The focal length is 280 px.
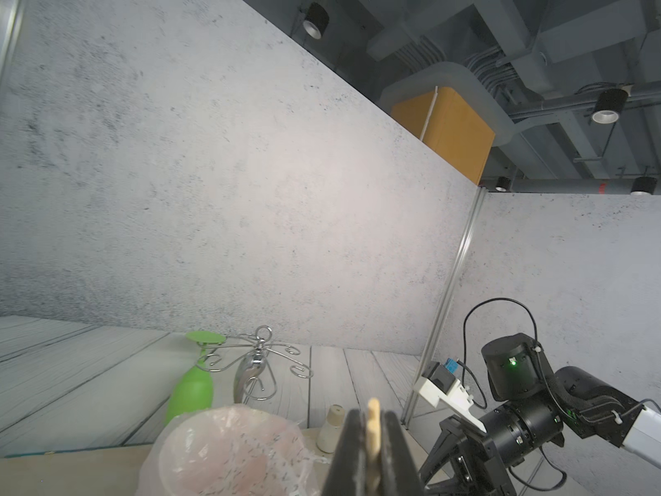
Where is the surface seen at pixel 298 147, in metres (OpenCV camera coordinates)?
(-0.072, -0.228, 0.710)

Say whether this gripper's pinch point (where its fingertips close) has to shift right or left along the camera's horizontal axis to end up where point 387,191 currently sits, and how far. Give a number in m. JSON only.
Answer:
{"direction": "right", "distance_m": 0.171}

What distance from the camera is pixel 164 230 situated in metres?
0.629

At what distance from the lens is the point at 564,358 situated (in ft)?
2.260

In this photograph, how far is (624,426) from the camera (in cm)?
27.0

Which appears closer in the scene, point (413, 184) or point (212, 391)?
point (212, 391)

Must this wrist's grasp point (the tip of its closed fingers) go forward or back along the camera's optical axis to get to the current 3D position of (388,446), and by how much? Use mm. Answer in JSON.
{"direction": "back", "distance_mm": 21}

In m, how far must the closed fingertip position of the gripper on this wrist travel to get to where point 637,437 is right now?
0.419

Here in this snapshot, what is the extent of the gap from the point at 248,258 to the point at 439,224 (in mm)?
662

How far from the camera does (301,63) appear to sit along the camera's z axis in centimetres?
67.5

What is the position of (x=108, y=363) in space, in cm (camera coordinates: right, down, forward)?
(-44.9, 22.3, 61.7)

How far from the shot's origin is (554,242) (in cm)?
78.2

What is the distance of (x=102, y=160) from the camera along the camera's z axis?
0.570m

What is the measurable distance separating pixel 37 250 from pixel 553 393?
0.842m

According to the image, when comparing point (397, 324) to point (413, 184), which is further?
point (397, 324)

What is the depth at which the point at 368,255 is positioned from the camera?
86.5 centimetres

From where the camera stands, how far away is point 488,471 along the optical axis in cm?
27.3

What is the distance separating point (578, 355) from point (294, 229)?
83.1cm

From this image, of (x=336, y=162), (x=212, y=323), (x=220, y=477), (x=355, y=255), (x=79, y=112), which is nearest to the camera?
(x=220, y=477)

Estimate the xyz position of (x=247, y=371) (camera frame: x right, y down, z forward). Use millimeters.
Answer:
(-162, 233, 568)

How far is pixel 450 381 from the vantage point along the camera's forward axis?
0.322m

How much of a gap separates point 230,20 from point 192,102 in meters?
0.172

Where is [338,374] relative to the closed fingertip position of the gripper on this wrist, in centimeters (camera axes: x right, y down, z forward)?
(2.1, 33.9, 81.0)

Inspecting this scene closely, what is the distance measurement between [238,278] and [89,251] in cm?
27.0

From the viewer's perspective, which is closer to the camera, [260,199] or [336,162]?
[260,199]

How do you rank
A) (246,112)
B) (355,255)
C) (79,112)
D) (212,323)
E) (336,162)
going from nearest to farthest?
(79,112) → (246,112) → (212,323) → (336,162) → (355,255)

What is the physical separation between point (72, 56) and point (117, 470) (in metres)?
0.707
